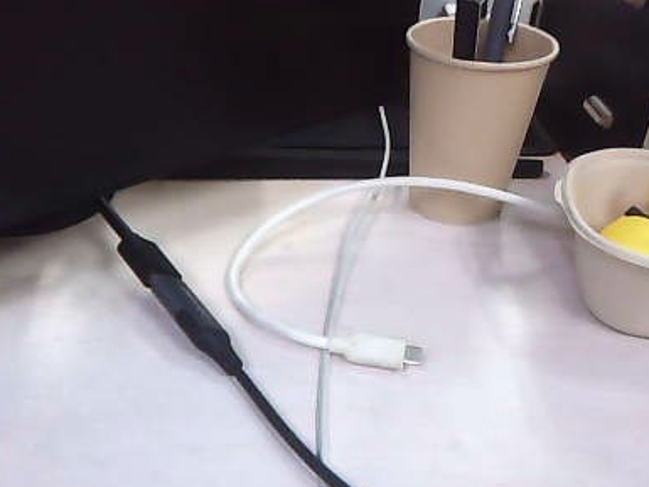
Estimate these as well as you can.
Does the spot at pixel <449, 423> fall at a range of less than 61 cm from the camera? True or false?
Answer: True
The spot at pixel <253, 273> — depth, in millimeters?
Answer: ~365 mm
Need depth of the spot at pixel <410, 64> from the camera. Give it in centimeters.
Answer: ~39 cm
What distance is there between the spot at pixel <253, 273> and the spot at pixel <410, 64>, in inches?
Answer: ~5 in
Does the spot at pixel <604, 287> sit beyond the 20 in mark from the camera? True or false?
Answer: False
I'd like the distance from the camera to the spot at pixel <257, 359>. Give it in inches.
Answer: ~12 in
